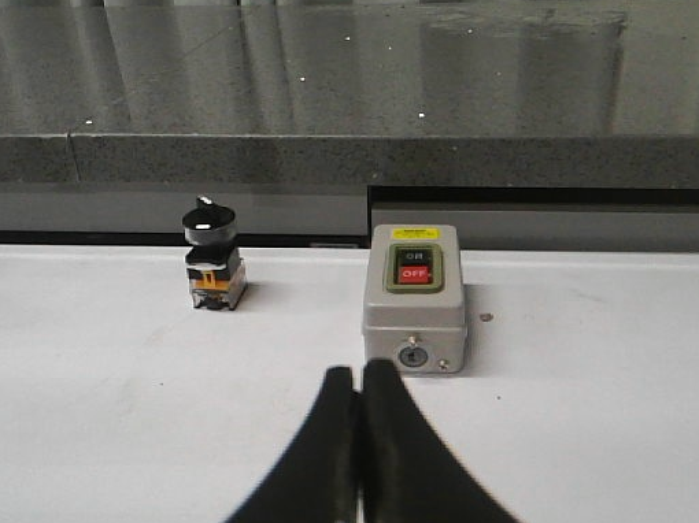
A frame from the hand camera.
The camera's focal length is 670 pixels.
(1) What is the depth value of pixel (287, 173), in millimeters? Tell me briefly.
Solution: Pixel (287, 173) is at a depth of 498mm.
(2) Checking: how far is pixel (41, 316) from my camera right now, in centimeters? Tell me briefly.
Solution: Pixel (41, 316) lies at roughly 46.5cm from the camera.
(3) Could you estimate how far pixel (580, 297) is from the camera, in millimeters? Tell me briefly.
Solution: Pixel (580, 297) appears at a camera distance of 461mm.
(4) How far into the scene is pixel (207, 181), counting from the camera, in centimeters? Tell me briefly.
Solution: Relative to the camera, pixel (207, 181) sits at a depth of 50.8cm.
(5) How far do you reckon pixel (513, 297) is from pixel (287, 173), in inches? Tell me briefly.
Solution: Measured in 3D, the distance from pixel (513, 297) to pixel (287, 173) is 7.3in.
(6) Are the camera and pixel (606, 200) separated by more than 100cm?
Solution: No
